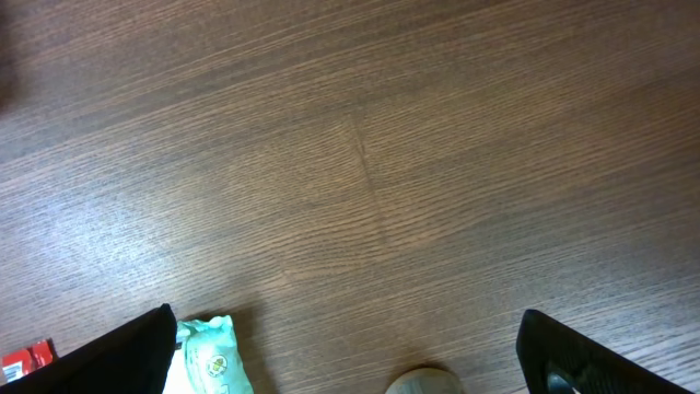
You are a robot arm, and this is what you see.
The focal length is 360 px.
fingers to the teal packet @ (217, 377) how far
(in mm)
The gap between the jaw tips and the teal packet @ (217, 377) is about 162 mm.
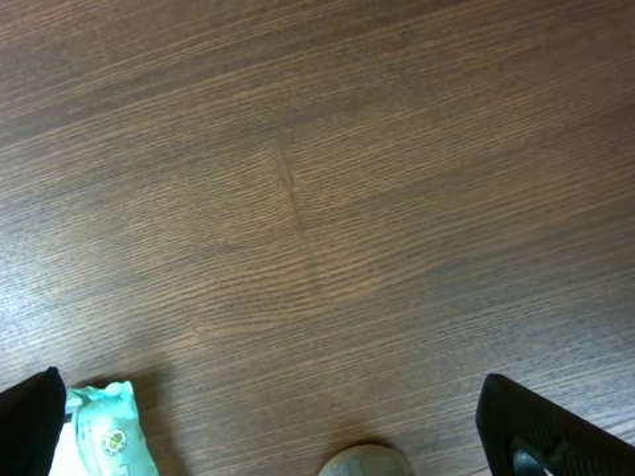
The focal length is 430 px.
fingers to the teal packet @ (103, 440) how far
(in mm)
The gap between the jaw tips and the teal packet @ (103, 440) is about 161 mm.
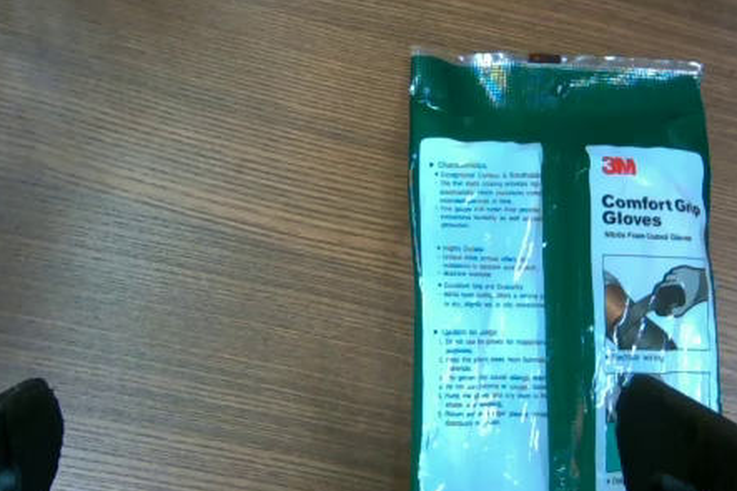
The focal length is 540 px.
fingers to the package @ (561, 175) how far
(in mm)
The gap between the jaw tips and the package @ (561, 175) is about 172 mm.
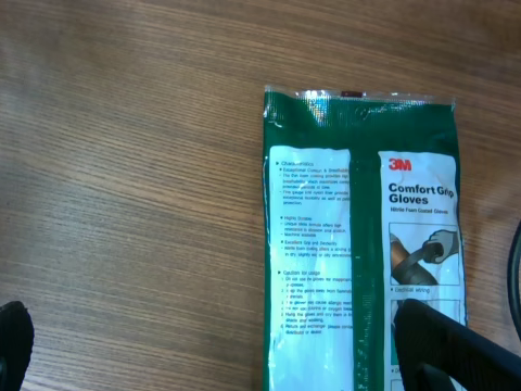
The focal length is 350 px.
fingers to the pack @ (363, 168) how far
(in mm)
The gap between the jaw tips and the pack @ (363, 168) is about 177 mm.
